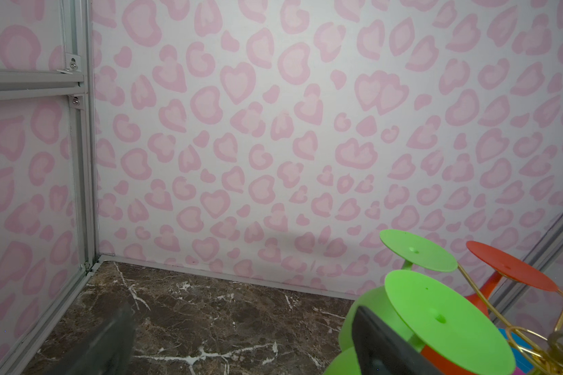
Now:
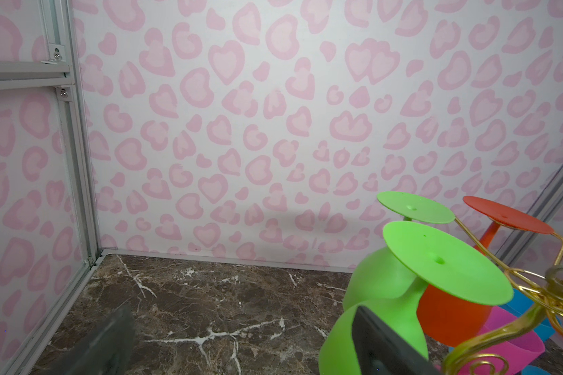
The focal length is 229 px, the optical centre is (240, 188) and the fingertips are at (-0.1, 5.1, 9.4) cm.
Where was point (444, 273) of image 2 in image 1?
[444, 334]
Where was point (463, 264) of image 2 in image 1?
[465, 326]
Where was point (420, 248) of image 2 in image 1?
[421, 303]
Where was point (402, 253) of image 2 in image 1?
[402, 307]
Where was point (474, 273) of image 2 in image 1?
[476, 338]
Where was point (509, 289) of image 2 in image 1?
[510, 356]
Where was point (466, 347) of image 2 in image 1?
out of view
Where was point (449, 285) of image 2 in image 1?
[449, 350]
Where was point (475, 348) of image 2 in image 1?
out of view
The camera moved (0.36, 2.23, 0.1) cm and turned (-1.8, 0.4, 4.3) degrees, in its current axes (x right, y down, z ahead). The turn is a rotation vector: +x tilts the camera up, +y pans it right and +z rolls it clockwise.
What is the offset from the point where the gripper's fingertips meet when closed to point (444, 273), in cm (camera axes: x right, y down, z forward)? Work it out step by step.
In image 1: (444, 334)
Lens distortion: small, but non-square pixels can throw off triangulation
Depth by eye ~ 15.3 cm
Right of the camera ~ 13.7 cm
Down from the camera ~ 5.3 cm
Offset = (right, down, depth) - fingertips = (13.7, 5.3, 15.3) - (-0.1, 5.1, 9.4) = (13.8, 0.2, 5.9) cm
Would closing now pinch that exact spot? no
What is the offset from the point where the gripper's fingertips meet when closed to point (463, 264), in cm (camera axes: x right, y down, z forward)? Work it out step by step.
In image 1: (465, 326)
Lens distortion: small, but non-square pixels can throw off triangulation
Depth by eye ~ 16.6 cm
Right of the camera ~ 16.3 cm
Down from the camera ~ 5.2 cm
Offset = (right, down, depth) - fingertips = (16.3, 5.2, 16.6) - (-0.1, 5.1, 9.4) = (16.4, 0.1, 7.2) cm
Would closing now pinch that exact spot? no
